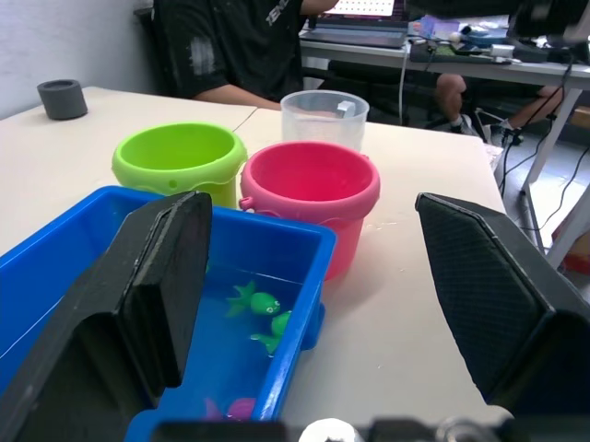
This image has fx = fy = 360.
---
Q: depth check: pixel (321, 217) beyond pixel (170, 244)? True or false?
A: True
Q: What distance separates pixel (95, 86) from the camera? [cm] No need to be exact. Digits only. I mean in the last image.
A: 83
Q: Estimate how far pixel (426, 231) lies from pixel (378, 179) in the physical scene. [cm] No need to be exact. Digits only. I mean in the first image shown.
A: 20
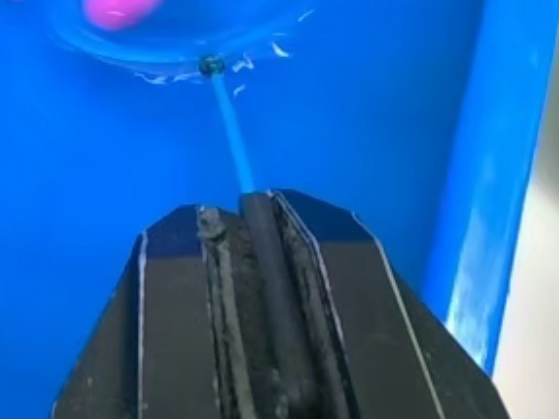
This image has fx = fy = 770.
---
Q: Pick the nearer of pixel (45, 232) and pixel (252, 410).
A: pixel (252, 410)
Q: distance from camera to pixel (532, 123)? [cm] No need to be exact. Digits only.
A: 11
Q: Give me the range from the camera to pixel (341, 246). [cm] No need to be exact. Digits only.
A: 7
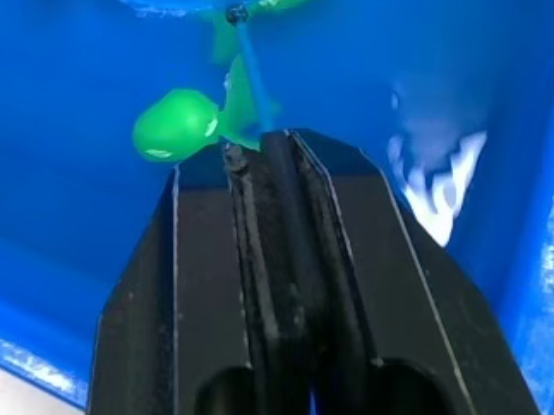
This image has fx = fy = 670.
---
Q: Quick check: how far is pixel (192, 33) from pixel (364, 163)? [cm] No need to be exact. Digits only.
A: 11
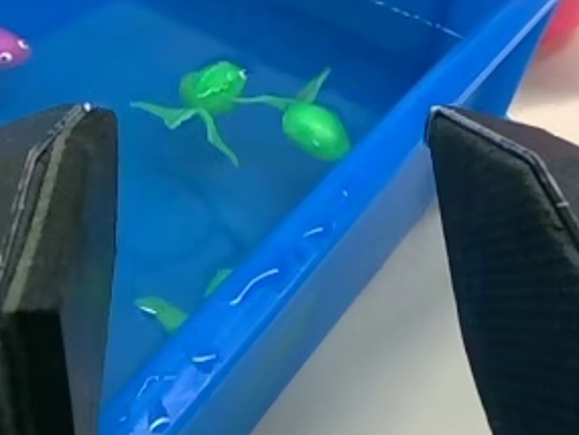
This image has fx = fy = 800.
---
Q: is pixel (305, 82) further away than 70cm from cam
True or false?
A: False
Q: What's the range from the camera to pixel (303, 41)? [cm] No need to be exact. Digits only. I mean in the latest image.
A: 29
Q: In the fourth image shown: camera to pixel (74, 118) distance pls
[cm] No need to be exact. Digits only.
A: 8
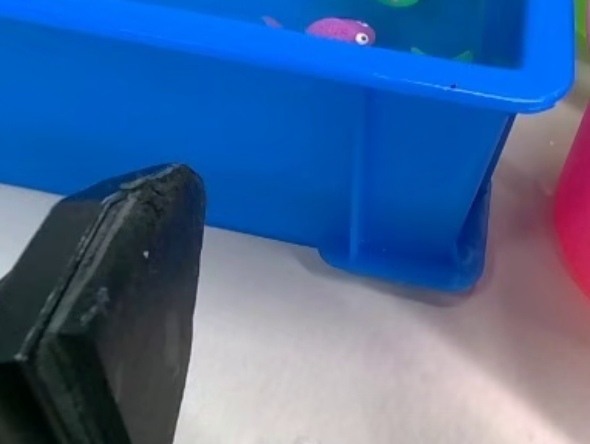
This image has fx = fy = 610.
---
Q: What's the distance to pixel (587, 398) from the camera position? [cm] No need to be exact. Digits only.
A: 16
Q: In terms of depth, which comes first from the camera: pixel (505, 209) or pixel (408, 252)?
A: pixel (408, 252)
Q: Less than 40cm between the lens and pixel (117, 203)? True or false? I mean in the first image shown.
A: True
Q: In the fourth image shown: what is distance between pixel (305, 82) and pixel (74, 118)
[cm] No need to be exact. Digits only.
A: 20
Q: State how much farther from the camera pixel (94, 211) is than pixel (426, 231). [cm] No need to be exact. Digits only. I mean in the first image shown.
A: 19
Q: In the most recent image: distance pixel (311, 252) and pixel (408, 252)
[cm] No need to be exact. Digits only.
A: 3
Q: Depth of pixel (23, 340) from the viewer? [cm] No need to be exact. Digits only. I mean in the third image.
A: 12
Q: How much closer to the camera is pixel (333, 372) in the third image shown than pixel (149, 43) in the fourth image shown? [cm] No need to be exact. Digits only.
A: 21
